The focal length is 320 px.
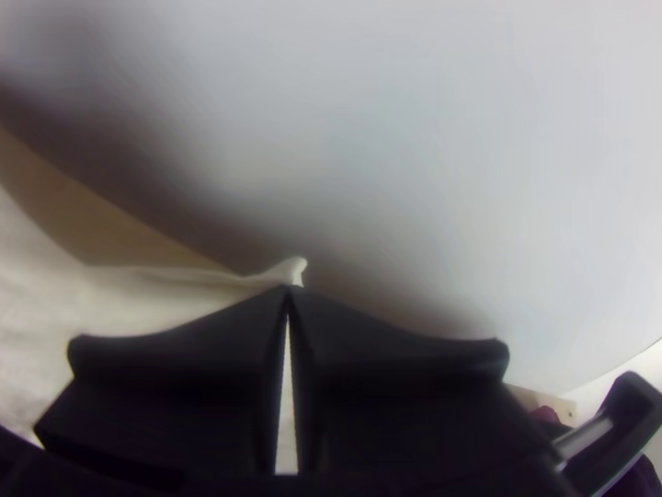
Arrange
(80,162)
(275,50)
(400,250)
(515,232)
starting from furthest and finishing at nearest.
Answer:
(80,162) > (400,250) > (515,232) > (275,50)

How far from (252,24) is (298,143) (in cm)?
11.1

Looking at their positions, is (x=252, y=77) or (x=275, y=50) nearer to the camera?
(x=275, y=50)

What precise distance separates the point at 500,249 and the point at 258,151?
262 mm

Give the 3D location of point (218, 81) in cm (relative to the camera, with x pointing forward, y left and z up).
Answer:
(23.5, 9.6, 14.5)

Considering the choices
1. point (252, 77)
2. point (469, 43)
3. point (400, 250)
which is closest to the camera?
point (469, 43)

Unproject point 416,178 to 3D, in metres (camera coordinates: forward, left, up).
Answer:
(0.262, -0.074, 0.059)

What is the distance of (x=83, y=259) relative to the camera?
0.578 ft

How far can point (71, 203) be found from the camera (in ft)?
0.630

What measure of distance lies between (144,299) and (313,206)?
189mm

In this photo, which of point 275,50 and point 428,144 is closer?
point 275,50

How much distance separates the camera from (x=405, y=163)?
0.253 m

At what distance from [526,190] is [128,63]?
0.404 metres

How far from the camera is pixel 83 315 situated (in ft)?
0.514

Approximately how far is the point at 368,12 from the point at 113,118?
31.5 cm

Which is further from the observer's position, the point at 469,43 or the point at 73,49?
the point at 73,49

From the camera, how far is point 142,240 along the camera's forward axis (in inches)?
8.07

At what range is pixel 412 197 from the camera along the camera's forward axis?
0.909 feet

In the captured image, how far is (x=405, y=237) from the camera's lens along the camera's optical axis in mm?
315

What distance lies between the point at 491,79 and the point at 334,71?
118mm

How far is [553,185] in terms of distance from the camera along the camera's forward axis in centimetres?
22.3

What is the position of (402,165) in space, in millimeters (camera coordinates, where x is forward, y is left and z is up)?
(256, -61, 68)

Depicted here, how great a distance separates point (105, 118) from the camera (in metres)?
0.292
